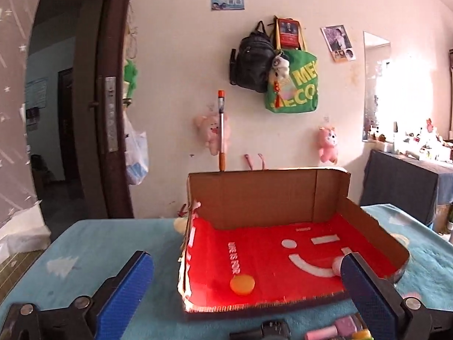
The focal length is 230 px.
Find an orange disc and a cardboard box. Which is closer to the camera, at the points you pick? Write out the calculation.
Orange disc: at (242, 284), depth ~ 32.2 cm
Cardboard box: at (266, 195), depth ~ 49.5 cm
Depths: 32.2 < 49.5
Answer: orange disc
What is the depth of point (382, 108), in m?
1.452
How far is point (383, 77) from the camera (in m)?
1.377
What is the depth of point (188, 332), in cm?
25.1
